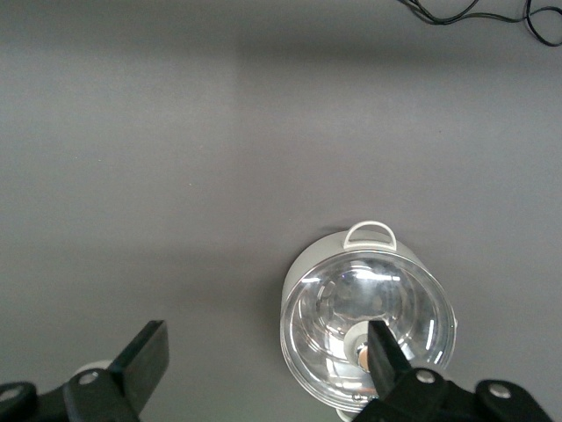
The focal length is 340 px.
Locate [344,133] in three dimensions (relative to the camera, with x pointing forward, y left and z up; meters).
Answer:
(0.556, -0.100, 0.129)

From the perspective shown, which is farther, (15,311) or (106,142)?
(15,311)

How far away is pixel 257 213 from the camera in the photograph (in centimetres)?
58.2

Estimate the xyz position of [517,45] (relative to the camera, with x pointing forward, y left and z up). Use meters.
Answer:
(0.524, -0.364, 0.260)

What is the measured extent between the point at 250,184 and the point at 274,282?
6.98 inches

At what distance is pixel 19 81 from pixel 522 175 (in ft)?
2.793

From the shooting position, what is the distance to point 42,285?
2.040 feet

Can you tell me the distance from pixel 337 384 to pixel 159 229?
0.384 meters

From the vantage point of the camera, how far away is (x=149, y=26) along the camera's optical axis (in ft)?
1.790

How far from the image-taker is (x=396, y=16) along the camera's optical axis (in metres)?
0.526

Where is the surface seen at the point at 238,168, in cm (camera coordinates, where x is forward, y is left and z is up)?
(57.3, 7.6, 7.4)

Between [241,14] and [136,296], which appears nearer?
[241,14]

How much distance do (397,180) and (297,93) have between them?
218mm

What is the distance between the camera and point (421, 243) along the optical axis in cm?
57.7

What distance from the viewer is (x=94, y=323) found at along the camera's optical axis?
2.062 ft

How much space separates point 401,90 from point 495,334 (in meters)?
0.455

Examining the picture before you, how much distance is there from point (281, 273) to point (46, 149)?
46.2 centimetres

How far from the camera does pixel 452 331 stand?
1.577 ft

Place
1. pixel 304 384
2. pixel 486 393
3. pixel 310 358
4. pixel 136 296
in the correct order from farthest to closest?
pixel 136 296 > pixel 310 358 > pixel 304 384 > pixel 486 393

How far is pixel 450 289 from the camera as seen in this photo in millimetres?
587

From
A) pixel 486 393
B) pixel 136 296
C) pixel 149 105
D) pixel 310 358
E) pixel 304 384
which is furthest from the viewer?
pixel 136 296

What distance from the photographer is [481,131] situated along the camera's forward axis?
21.47 inches

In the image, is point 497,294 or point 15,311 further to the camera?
point 15,311
